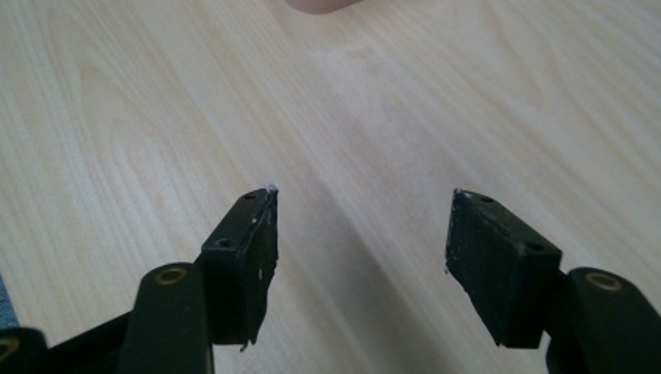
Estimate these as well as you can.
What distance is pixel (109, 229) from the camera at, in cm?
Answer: about 14.9 cm
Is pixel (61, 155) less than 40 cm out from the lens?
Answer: yes
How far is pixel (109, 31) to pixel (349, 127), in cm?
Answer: about 13.5 cm
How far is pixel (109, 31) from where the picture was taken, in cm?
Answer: about 17.4 cm
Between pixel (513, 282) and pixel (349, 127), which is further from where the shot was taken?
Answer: pixel (349, 127)
